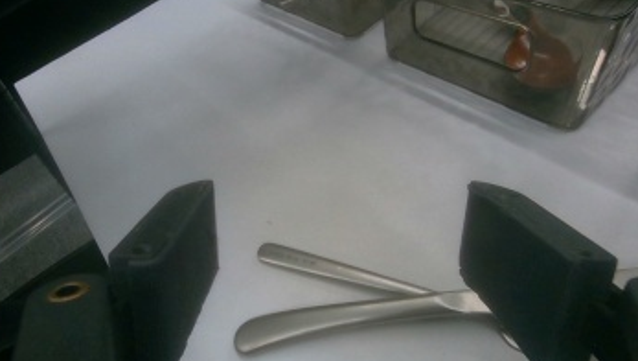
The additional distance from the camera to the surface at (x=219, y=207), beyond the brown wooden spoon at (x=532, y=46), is 47 mm.
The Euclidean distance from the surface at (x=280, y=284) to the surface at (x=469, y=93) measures 185 mm.
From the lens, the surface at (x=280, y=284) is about 226 mm away.
